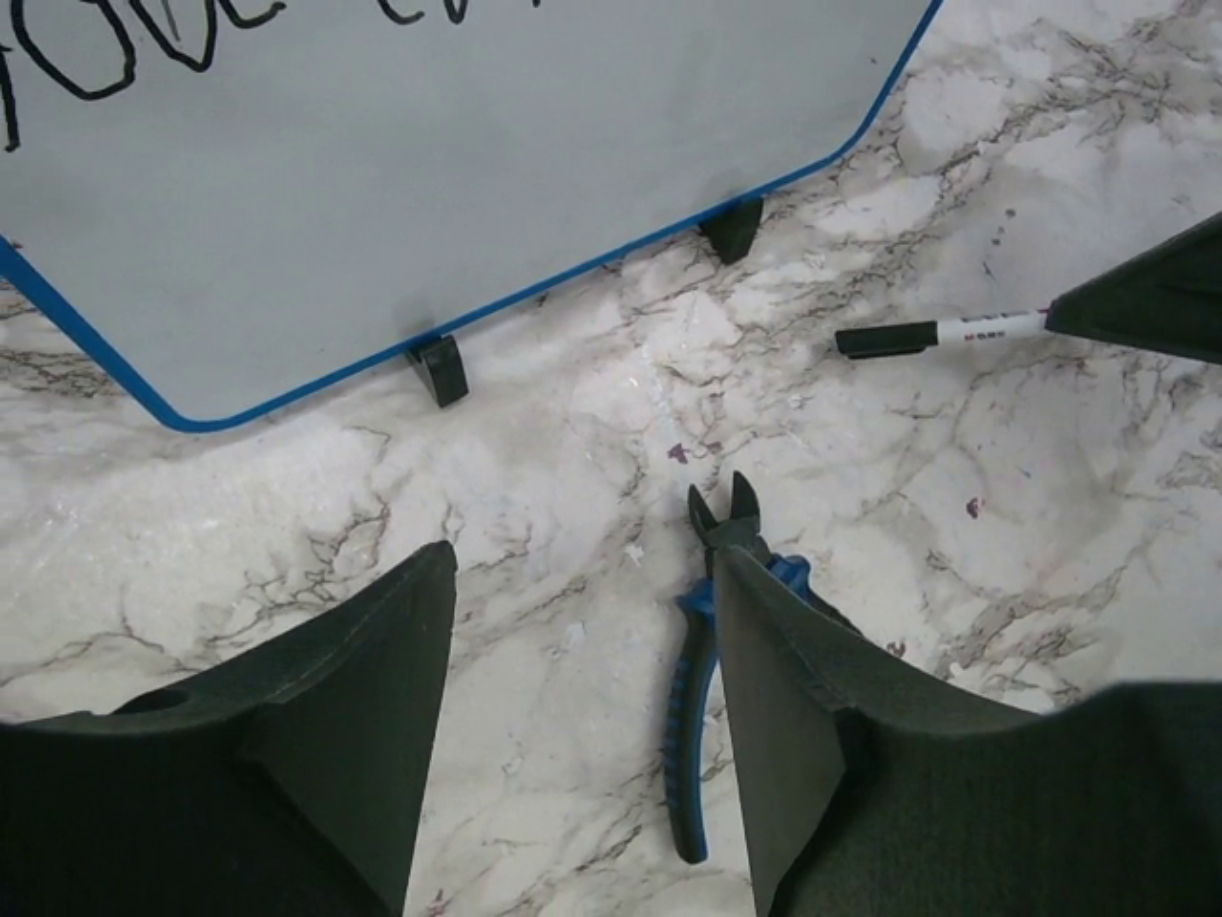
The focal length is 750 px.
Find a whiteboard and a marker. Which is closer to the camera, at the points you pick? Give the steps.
Whiteboard: at (260, 191), depth ≈ 18.1 cm
Marker: at (951, 333), depth ≈ 30.7 cm
Compare the depths: 18.1 < 30.7
Closer to the camera: whiteboard
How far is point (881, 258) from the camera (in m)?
0.36
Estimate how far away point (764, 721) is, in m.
0.10
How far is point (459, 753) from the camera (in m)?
0.28
